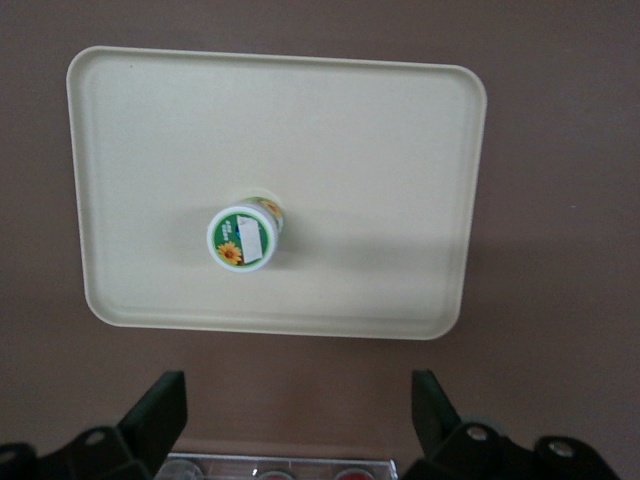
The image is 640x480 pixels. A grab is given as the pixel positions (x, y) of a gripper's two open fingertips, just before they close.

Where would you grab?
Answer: [[214, 202], [280, 260]]

